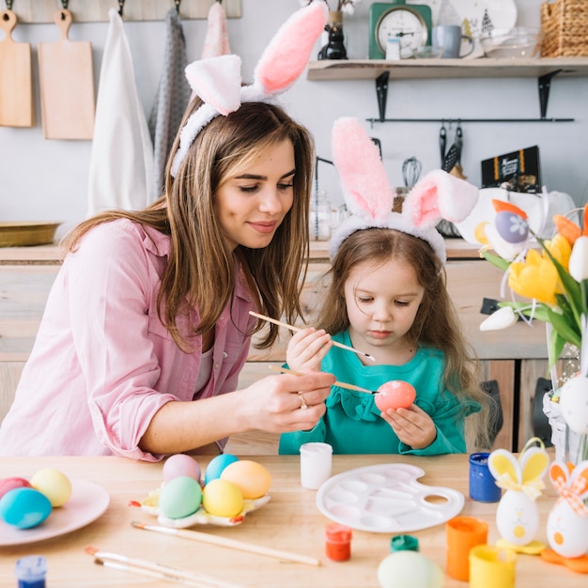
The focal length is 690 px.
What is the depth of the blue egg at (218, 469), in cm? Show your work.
Edge pixels: (204, 484), (235, 455)
Real size ≈ 6.3 cm
Apparent size = sqrt((235 - 204)^2 + (484 - 455)^2) = 42 px
Depth = focal length * real size / apparent size = 690 * 6.3 / 42 = 103.5 cm
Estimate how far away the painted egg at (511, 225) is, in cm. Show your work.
Edge pixels: (495, 227), (529, 227)
Real size ≈ 4.1 cm
Apparent size = 529 - 495 = 34 px
Depth = focal length * real size / apparent size = 690 * 4.1 / 34 = 83.2 cm
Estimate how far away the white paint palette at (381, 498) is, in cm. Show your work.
Edge pixels: (316, 498), (464, 498)
Real size ≈ 21.5 cm
Apparent size = 464 - 316 = 148 px
Depth = focal length * real size / apparent size = 690 * 21.5 / 148 = 100.2 cm
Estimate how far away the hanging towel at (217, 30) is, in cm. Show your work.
Edge pixels: (214, 2), (221, 55)
Real size ≈ 21.3 cm
Apparent size = sqrt((221 - 214)^2 + (55 - 2)^2) = 53 px
Depth = focal length * real size / apparent size = 690 * 21.3 / 53 = 277.3 cm
